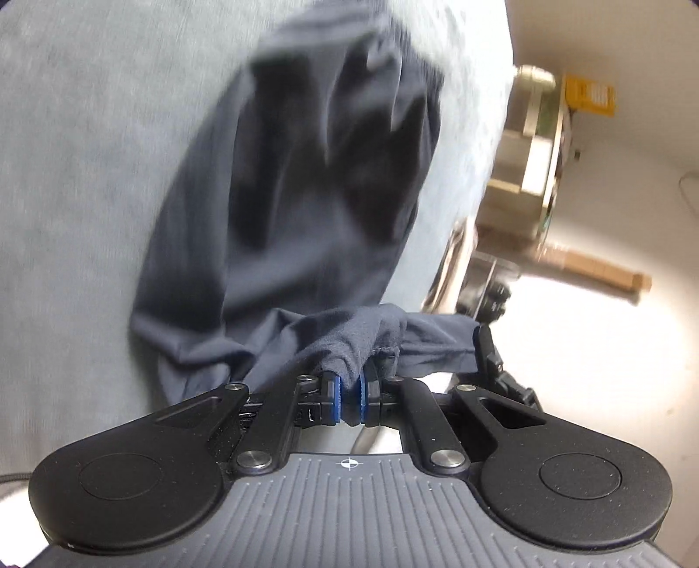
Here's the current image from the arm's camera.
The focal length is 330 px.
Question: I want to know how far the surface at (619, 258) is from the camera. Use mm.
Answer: Approximately 1246 millimeters.

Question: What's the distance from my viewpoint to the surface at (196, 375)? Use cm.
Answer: Approximately 16.9 centimeters.

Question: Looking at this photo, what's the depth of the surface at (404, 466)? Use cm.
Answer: Approximately 6.2 centimeters.

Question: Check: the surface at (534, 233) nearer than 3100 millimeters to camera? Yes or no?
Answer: Yes.

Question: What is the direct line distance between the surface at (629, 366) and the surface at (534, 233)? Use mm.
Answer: Approximately 856 millimeters.

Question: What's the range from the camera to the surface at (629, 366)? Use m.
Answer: Approximately 1.185 meters.

